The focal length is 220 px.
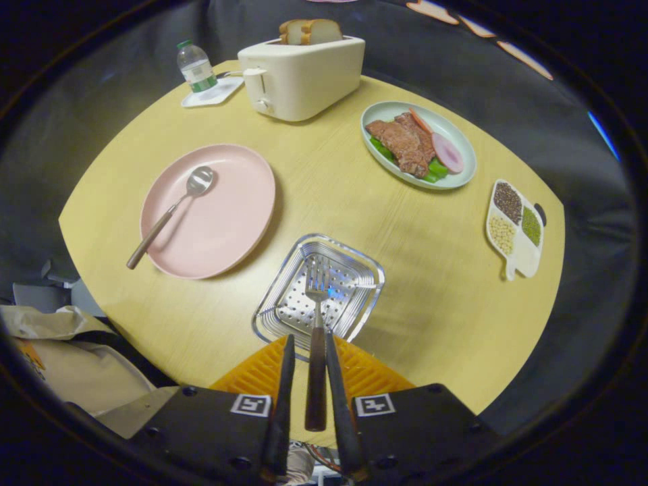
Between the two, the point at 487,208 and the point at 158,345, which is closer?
the point at 158,345

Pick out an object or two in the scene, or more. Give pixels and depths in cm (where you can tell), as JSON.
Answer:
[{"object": "orange mat", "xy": [258, 374], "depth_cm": 8.5}, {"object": "pink plate", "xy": [210, 210], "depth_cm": 27.4}, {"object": "wire holder", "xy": [340, 297]}, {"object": "spoon", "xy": [171, 212], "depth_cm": 25.3}, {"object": "fork", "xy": [316, 337]}]

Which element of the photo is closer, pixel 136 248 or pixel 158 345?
pixel 158 345

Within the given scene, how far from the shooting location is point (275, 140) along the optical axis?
309 mm

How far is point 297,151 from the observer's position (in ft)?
1.00

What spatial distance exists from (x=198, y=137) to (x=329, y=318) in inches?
16.15

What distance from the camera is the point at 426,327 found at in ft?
0.81

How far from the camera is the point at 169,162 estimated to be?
11.91 inches

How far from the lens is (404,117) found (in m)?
0.30

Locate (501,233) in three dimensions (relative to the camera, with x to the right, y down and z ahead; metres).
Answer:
(0.272, -0.020, 0.258)

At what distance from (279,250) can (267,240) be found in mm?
21

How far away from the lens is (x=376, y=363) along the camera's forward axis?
0.10m

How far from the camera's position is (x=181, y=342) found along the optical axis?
0.24m

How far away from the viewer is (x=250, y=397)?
0.06 metres

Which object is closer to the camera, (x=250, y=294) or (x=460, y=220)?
(x=250, y=294)

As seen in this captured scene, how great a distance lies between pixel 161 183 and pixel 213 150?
98mm

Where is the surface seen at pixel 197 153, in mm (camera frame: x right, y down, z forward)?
(-186, -155, 265)

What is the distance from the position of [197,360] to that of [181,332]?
51mm
